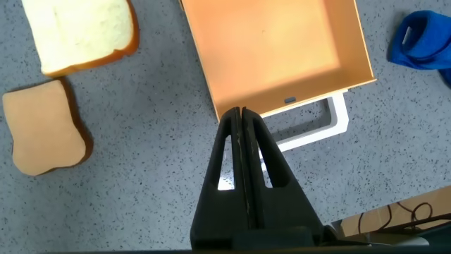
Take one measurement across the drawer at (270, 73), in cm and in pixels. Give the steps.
Physical span ~ 21.1 cm
Endpoints: (204, 73), (373, 73)
Span in pixels = 373 - 204 = 169 px
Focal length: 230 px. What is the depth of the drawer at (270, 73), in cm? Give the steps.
Distance from the camera = focal length * physical span / span in pixels = 230 * 21.1 / 169 = 28.7 cm
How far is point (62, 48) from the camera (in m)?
0.294
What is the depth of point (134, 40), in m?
0.305
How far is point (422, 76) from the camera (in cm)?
33.4
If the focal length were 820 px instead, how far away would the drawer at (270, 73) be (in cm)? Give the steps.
Distance from the camera = focal length * physical span / span in pixels = 820 * 21.1 / 169 = 102.4 cm
